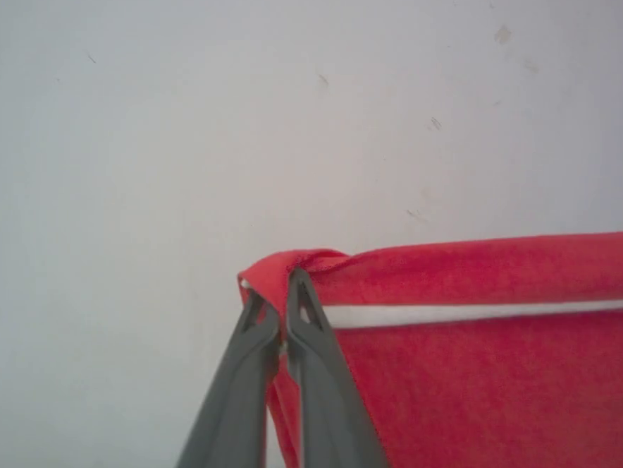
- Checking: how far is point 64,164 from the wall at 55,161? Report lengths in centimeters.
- Around 0.9cm
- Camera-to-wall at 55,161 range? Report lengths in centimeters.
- Around 32.3cm
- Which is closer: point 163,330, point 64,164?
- Point 64,164
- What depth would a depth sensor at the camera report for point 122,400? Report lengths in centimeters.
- Around 41.3cm
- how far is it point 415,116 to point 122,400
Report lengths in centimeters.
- Around 47.1cm
